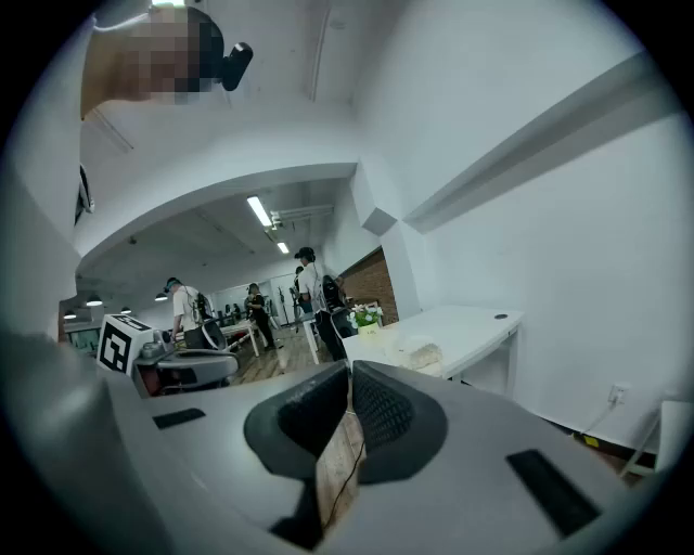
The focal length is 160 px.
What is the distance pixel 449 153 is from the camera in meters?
0.661

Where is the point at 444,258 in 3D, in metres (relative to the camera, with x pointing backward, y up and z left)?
(-1.110, 0.145, -0.714)

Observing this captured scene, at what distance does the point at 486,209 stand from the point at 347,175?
1.287 meters

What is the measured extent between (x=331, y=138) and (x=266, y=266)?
17.121ft

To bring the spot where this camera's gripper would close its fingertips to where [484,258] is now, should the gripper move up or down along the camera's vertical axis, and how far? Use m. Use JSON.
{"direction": "up", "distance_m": 0.167}

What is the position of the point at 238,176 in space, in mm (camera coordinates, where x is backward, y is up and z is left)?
(-1108, 868, 932)

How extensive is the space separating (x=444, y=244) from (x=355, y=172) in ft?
3.523

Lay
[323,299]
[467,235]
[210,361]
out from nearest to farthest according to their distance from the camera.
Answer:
[210,361] → [467,235] → [323,299]

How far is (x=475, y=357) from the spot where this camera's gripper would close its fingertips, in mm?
625

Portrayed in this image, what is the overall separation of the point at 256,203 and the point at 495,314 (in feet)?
11.445

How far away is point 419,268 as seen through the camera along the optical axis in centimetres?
123.0

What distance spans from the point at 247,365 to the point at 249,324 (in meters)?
0.922

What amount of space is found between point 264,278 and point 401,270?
5438mm

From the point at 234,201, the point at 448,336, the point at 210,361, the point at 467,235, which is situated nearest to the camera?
the point at 210,361

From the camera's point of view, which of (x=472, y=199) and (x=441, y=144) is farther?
(x=472, y=199)

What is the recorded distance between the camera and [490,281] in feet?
2.542

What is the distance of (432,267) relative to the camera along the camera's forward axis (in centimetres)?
124.8

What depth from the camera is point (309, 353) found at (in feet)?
9.879

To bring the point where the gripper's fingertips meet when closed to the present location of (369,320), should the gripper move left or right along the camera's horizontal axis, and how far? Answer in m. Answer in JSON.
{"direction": "right", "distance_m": 0.123}

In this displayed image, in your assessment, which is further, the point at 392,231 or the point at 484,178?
the point at 392,231

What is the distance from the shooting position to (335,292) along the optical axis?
6.418 feet

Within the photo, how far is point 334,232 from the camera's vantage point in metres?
3.816

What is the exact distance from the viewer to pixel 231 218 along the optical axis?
3477 mm

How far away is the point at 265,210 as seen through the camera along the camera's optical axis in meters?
2.970

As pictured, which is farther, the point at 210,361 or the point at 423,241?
the point at 423,241

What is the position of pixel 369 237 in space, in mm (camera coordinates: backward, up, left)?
(-2049, 514, -275)

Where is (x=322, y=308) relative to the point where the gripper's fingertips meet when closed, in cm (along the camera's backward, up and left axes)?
(-178.9, -30.5, 28.8)
